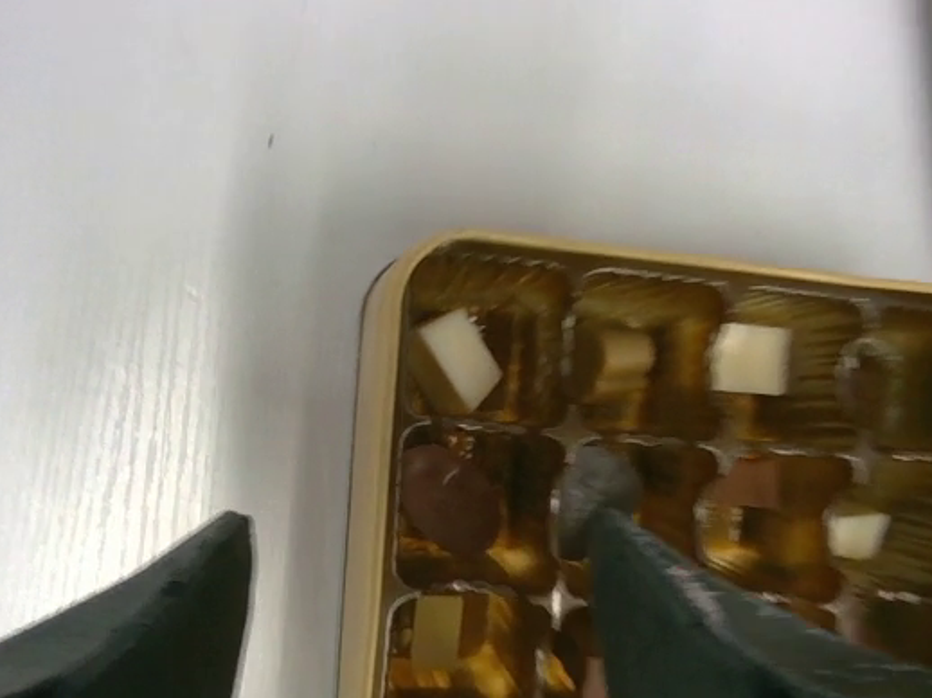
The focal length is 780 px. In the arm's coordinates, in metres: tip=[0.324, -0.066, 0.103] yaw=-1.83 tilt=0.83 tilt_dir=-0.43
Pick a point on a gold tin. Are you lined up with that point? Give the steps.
Gold tin: pixel (886, 434)
Spot straight below the gripper: (369, 470)
Error right in the image ≈ 0.152 m
Error up in the image ≈ 0.011 m
Image right, in the arm's axes = (cos(yaw), sin(yaw)) = (cos(-1.83), sin(-1.83)) = (-0.256, -0.967)
Image up, in the arm's axes = (-sin(yaw), cos(yaw)) = (0.967, -0.256)
Move = error right × image right + error up × image up = 0.152 × (-0.256, -0.967) + 0.011 × (0.967, -0.256) = (-0.028, -0.150) m
Goal = tip + move = (0.324, -0.066) + (-0.028, -0.150) = (0.296, -0.216) m
Distance to move = √((-0.028)² + (-0.150)²) = 0.153 m
Lined up (within 0.02 m)? 0.153 ≥ 0.02, so no
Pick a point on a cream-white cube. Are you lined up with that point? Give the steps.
Cream-white cube: pixel (749, 364)
Spot straight below the gripper: (369, 470)
Error right in the image ≈ 0.108 m
Error up in the image ≈ 0.032 m
Image right, in the arm's axes = (cos(yaw), sin(yaw)) = (cos(-1.83), sin(-1.83)) = (-0.256, -0.967)
Image up, in the arm's axes = (-sin(yaw), cos(yaw)) = (0.967, -0.256)
Move = error right × image right + error up × image up = 0.108 × (-0.256, -0.967) + 0.032 × (0.967, -0.256) = (0.003, -0.113) m
Goal = tip + move = (0.324, -0.066) + (0.003, -0.113) = (0.327, -0.179) m
Distance to move = √(0.003² + (-0.113)²) = 0.113 m
Lined up (within 0.02 m)? 0.113 ≥ 0.02, so no
